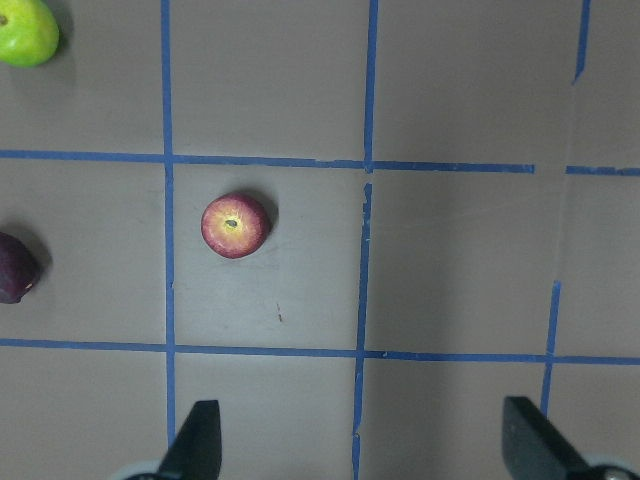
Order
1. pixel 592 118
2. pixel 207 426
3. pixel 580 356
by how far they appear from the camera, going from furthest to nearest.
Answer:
pixel 580 356 → pixel 592 118 → pixel 207 426

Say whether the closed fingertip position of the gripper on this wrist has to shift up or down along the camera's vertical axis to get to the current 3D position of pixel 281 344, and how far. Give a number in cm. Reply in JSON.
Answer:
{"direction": "down", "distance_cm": 7.3}

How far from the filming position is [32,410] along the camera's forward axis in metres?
0.604

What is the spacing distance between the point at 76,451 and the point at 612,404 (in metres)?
0.706

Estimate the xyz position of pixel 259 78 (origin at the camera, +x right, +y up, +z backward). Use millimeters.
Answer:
(-73, 189, -535)

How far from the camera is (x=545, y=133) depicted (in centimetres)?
54.4

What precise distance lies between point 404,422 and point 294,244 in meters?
0.274

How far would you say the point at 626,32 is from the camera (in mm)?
526

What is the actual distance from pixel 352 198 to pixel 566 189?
10.08 inches

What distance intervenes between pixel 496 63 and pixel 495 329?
0.320m

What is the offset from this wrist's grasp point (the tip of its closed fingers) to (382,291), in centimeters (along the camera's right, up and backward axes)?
(6.2, -0.4, -41.6)

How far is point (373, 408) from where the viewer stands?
0.601 metres

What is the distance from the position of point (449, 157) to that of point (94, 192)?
42.6 cm

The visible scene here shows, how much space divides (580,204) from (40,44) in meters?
0.636

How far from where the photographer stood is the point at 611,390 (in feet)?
1.956

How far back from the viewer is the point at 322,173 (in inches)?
21.76

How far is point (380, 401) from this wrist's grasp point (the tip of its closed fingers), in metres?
0.468

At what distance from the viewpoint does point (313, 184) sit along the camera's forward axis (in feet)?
1.821

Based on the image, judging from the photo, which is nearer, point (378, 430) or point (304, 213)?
point (304, 213)

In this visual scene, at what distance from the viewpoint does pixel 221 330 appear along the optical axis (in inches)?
23.05

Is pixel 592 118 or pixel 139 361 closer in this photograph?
pixel 592 118

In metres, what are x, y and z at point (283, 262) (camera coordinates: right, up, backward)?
(-0.048, -0.025, -0.571)

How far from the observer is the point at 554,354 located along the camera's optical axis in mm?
588

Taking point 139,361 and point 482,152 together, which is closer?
point 482,152

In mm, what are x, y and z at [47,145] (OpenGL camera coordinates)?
(-326, 114, -549)

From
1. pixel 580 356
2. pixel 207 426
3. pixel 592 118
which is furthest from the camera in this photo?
pixel 580 356

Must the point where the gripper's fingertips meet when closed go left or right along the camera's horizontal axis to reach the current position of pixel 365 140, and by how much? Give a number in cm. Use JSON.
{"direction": "right", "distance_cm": 3.8}
